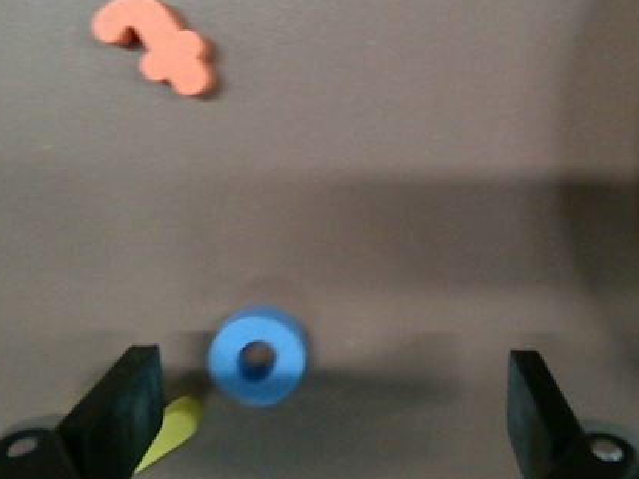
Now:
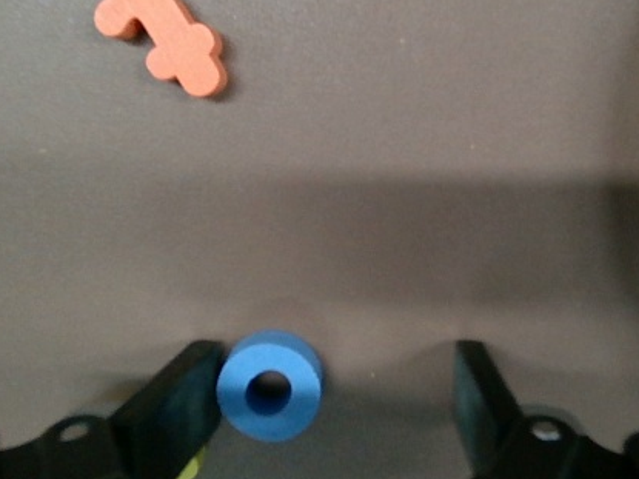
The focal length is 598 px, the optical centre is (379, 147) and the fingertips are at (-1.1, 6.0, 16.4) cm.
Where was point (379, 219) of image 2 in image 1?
[354, 206]
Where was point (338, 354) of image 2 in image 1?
[320, 326]
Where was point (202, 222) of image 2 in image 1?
[193, 209]
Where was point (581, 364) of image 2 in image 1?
[545, 341]
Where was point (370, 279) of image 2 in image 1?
[347, 260]
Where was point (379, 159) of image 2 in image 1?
[353, 150]
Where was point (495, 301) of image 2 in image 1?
[463, 285]
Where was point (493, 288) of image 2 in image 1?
[461, 273]
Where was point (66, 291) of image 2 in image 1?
[70, 274]
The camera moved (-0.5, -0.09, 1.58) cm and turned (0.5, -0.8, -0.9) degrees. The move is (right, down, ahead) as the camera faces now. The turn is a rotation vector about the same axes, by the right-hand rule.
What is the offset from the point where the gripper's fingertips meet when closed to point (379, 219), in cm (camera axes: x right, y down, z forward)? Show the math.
In image 1: (354, 206)
Lens distortion: small
With the camera's turn undone = (354, 206) rotated by (-0.5, 0.8, 0.9) degrees = (361, 211)
Shift in x = 361 - 379 = -18 px
Pixels from centre = 361 - 379 = -18 px
Depth = (focal length × move right - pixels from centre × move ahead) / shift = (598 × (-0.5) - (-18) × 1.58) / (-18) = (-299 - (-28.44)) / (-18) = -270.56 / (-18) = 15.0 cm
Right of the camera = (x - centre x) × depth / focal length = (379 - 379) × 15.0 / 598 = 0.0 cm
Down from the camera = (y - centre y) × depth / focal length = (219 - 147) × 15.0 / 598 = 1.8 cm
Offset = (right, down, depth) - fingertips = (0.0, 1.8, 15.0) - (-1.1, 6.0, 16.4) = (1.1, -4.2, -1.4) cm
Between the fingers? no
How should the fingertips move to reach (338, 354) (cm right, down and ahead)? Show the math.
In image 1: (320, 326)
Lens distortion: small
With the camera's turn undone = (320, 326) rotated by (-0.5, 0.8, 0.9) degrees = (325, 331)
Shift in y = 331 - 354 = -23 px
Pixels from centre = 331 - 147 = 184 px
Depth = (focal length × move down - pixels from centre × move ahead) / shift = (598 × (-0.09) - 184 × 1.58) / (-23) = (-53.82 - 290.72) / (-23) = -344.54 / (-23) = 15.0 cm
Right of the camera = (x - centre x) × depth / focal length = (338 - 379) × 15.0 / 598 = -1.0 cm
Down from the camera = (y - centre y) × depth / focal length = (354 - 147) × 15.0 / 598 = 5.2 cm
Offset = (right, down, depth) - fingertips = (-1.0, 5.2, 15.0) - (-1.1, 6.0, 16.4) = (0.1, -0.8, -1.4) cm
Between the fingers? yes
